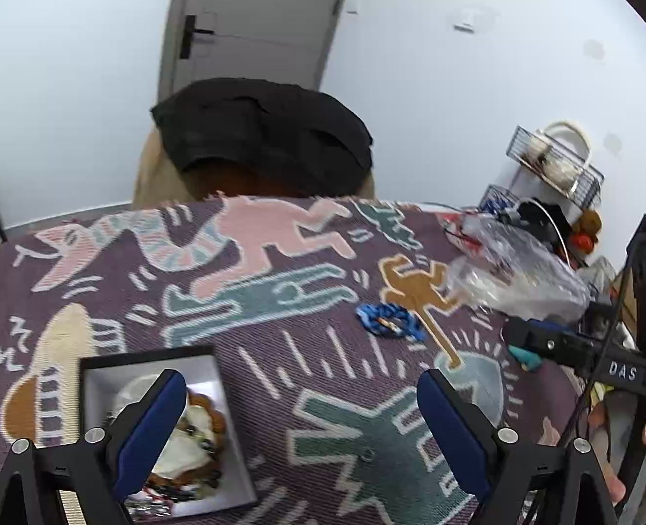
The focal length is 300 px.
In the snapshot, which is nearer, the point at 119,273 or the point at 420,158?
the point at 119,273

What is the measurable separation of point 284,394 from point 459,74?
3.743 feet

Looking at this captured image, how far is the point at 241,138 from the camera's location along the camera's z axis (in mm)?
518

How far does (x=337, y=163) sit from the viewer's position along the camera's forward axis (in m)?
0.61

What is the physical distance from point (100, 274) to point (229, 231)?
6.87 inches

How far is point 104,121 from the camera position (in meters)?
1.07

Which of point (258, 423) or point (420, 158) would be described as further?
point (420, 158)

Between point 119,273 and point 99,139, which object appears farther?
point 99,139

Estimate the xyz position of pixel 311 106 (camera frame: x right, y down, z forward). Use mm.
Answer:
(-20, -345, 602)

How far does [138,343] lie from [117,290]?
0.252ft

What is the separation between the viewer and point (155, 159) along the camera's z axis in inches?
18.51

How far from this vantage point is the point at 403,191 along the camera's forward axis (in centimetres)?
120.6

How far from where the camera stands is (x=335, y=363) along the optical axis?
11.08 inches

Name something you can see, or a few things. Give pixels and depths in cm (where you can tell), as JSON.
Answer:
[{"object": "black garment", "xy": [262, 132], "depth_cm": 56.3}, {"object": "blue bracelet", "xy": [389, 320]}, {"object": "open black box", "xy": [232, 472]}, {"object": "wire rack", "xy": [557, 166]}]

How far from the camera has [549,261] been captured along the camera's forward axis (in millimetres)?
411

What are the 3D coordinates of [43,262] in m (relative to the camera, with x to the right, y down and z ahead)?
(-0.336, -0.009, 0.249)

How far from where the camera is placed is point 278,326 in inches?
11.67

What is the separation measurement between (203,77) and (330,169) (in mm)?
1129
